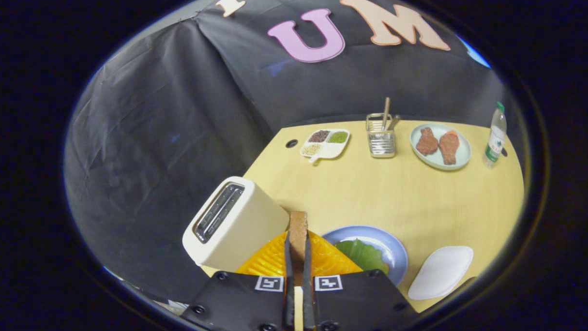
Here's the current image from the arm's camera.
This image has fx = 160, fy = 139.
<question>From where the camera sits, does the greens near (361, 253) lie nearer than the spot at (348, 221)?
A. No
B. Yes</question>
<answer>B</answer>
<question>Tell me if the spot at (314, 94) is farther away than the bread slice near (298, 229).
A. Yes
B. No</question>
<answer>A</answer>
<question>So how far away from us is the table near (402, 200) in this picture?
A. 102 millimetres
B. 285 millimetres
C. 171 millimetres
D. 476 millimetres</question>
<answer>B</answer>
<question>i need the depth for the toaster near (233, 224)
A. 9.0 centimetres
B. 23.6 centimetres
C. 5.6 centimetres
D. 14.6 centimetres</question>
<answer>B</answer>
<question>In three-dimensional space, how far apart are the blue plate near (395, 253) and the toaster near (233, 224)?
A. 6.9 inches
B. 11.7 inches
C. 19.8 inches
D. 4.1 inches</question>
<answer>B</answer>
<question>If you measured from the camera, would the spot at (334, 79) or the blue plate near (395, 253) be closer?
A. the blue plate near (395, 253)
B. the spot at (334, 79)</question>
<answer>A</answer>
